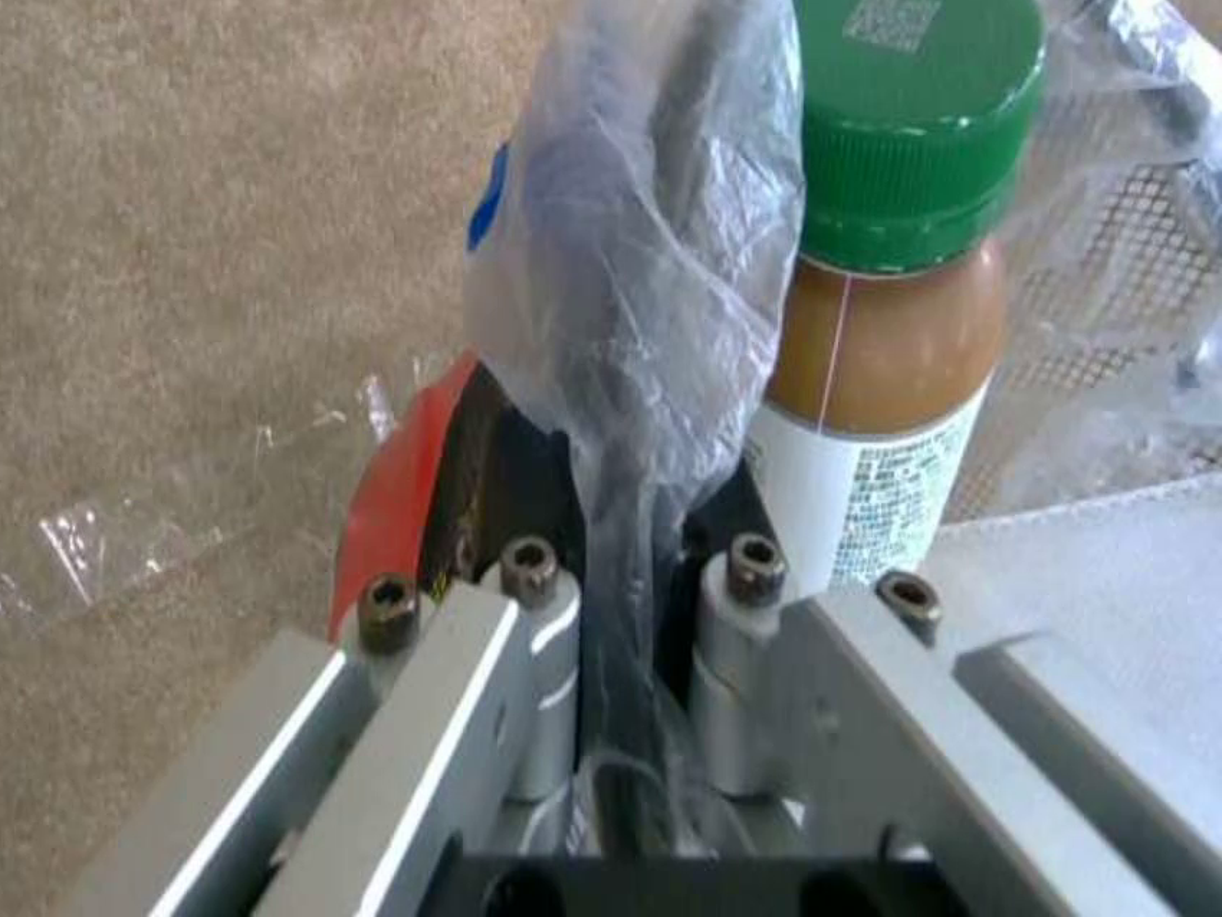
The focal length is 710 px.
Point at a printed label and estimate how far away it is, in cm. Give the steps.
Position in the image: (893, 20)
Opposite edges: (853, 9), (927, 27)
Size in the image = √((927 − 853)² + (27 − 9)²) = 76 px
Physical size ≈ 1.5 cm
Depth = focal length × physical size ÷ size in the image = 710 × 1.5 ÷ 76 = 14.0 cm
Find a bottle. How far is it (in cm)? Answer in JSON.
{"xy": [903, 181], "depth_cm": 13.9}
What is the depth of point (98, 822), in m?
0.383
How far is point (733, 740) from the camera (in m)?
0.101
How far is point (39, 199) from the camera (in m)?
0.398
